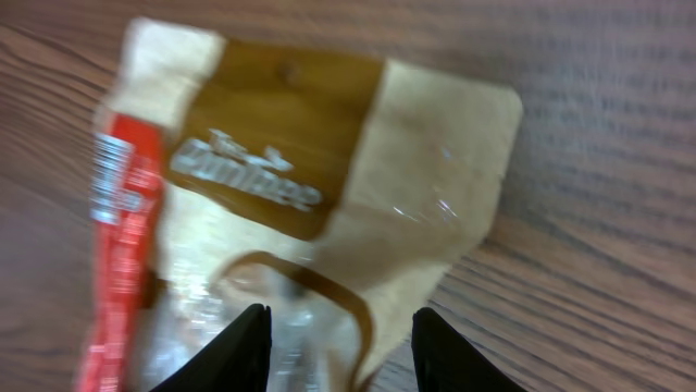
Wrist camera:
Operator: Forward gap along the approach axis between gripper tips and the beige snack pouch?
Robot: roughly 38 millimeters
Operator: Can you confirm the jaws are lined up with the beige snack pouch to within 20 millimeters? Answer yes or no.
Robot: no
